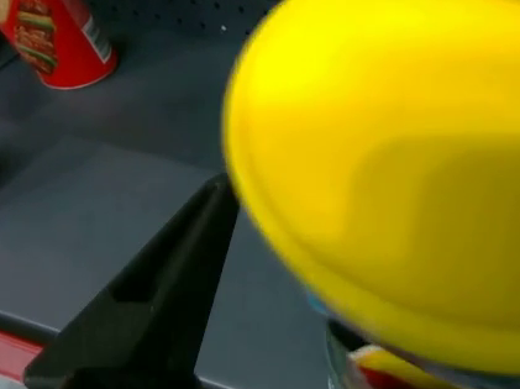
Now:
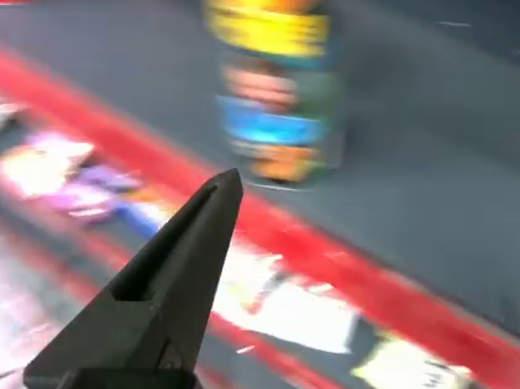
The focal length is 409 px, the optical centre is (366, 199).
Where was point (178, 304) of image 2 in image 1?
on the gripper
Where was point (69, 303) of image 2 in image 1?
out of view
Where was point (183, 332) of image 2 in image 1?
on the gripper
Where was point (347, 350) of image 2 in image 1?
out of view
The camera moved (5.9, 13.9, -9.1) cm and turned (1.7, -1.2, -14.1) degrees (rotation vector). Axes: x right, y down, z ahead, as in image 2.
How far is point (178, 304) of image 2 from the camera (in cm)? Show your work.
In image 1: it moves with the camera, so can't triangulate
Depth by eye ≈ 8.4 cm
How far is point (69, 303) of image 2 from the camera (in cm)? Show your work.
In image 1: out of view, so can't triangulate
Depth by eye ≈ 104.9 cm
